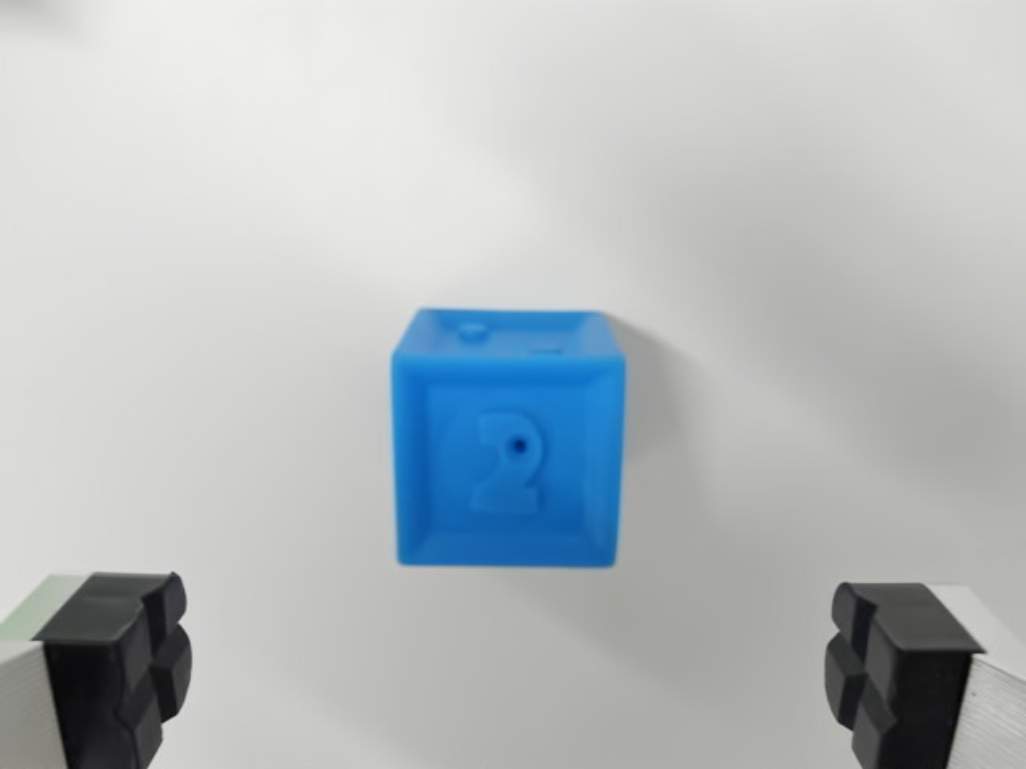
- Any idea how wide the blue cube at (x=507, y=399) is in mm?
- Around 54 millimetres
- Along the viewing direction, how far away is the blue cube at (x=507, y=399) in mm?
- Around 191 millimetres
